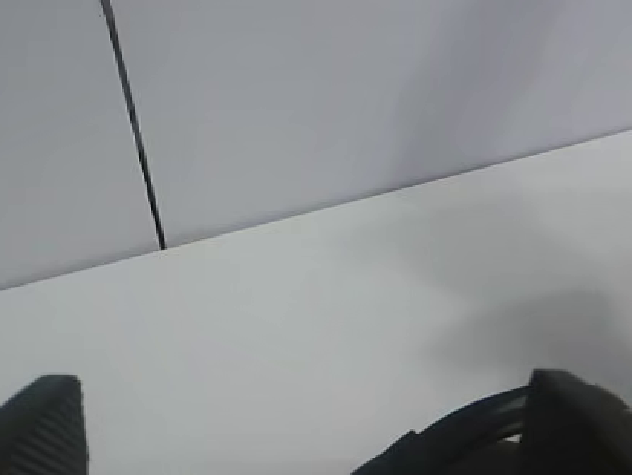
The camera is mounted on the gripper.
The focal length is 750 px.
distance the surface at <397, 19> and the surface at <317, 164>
4.6 inches.
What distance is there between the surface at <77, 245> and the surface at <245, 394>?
7.0 inches.
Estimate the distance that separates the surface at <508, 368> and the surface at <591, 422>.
13.2 inches.
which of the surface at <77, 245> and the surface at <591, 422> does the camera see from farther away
The surface at <77, 245>.
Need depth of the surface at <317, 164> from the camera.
21.6 inches.
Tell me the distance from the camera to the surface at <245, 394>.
16.6 inches.
